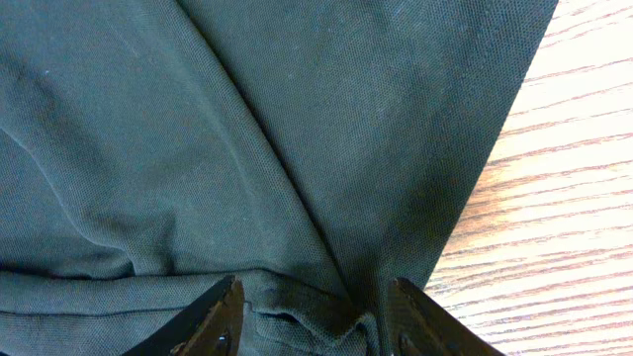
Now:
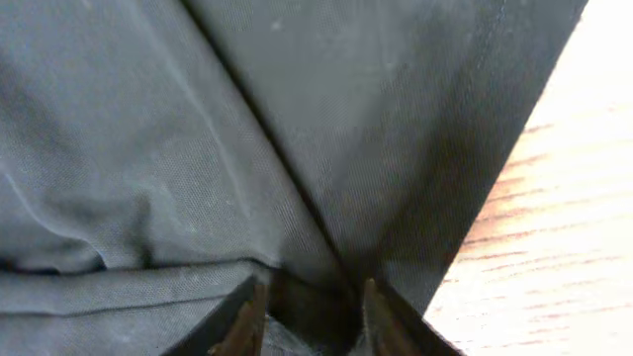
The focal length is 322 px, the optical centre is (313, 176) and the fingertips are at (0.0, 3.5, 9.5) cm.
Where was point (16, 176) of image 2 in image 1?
[62, 193]
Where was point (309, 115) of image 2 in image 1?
[314, 147]
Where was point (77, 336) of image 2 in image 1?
[107, 334]
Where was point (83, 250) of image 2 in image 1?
[116, 258]
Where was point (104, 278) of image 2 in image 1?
[133, 283]
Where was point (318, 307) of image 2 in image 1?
[319, 309]
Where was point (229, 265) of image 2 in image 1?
[243, 273]
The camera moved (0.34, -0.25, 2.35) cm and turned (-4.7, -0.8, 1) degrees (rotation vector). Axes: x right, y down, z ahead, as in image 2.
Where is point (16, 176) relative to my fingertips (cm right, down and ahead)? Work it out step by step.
Same point in image 1: (62, 193)
Lens distortion: small
With the camera's turn undone = (62, 193) rotated by (4.7, 0.8, -1) degrees = (70, 171)
Shift in x = 70 − 16 = 54 px
Pixels from centre = 70 − 313 = -243 px
Depth = (focal length × move right − pixels from centre × move ahead) ÷ shift = (322 × 0.34 − (-243) × 2.35) ÷ 54 = (109.48 − (-571.05)) ÷ 54 = 680.53 ÷ 54 = 12.6 cm
Right of the camera ≈ -11.8 cm
Down from the camera ≈ 0.0 cm
Offset = (right, down, depth) − fingertips = (-11.8, 0.0, 12.6) − (0.0, 3.5, 9.5) = (-11.8, -3.5, 3.1) cm
If I closed now, would that point be between the fingertips? no
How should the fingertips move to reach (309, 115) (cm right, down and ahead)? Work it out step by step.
Same point in image 1: (314, 147)
Lens distortion: small
With the camera's turn undone = (314, 147) rotated by (4.7, 0.8, -1) degrees = (318, 120)
Shift in x = 318 − 309 = 9 px, too small to triangulate
Depth by eye ≈ 10.8 cm
Right of the camera = (x − centre x) × depth ÷ focal length = (309 − 313) × 10.8 ÷ 322 = -0.1 cm
Down from the camera = (y − centre y) × depth ÷ focal length = (115 − 176) × 10.8 ÷ 322 = -2.0 cm
Offset = (right, down, depth) − fingertips = (-0.1, -2.0, 10.8) − (0.0, 3.5, 9.5) = (-0.1, -5.5, 1.3) cm
If I closed now, would that point be between the fingertips? no
